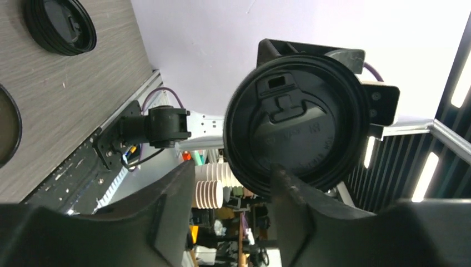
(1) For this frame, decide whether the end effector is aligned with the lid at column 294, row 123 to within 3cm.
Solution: nope
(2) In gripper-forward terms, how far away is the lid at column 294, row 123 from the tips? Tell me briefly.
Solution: Roughly 2.2cm ahead of the tips.
